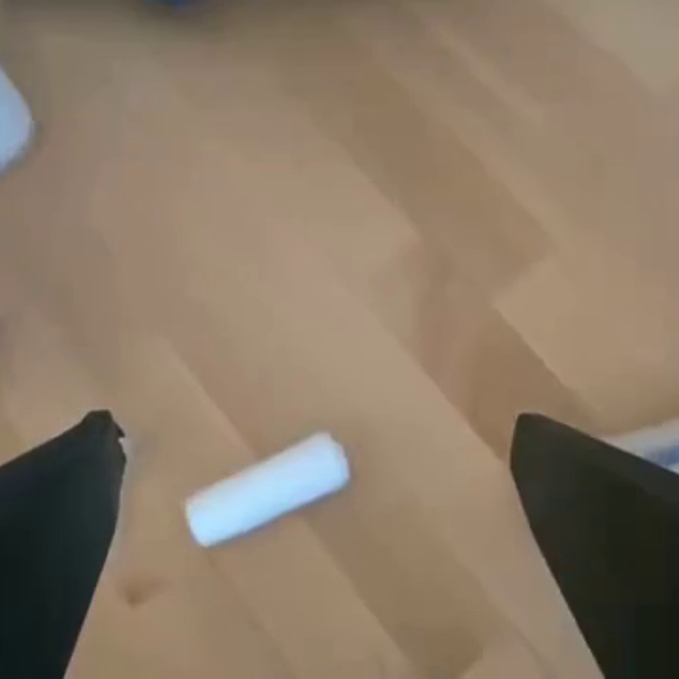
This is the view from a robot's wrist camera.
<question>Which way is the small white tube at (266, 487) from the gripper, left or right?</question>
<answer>left</answer>
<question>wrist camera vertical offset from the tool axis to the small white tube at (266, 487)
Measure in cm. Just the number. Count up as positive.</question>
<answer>-11.1</answer>
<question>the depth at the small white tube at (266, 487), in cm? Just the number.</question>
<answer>28.4</answer>
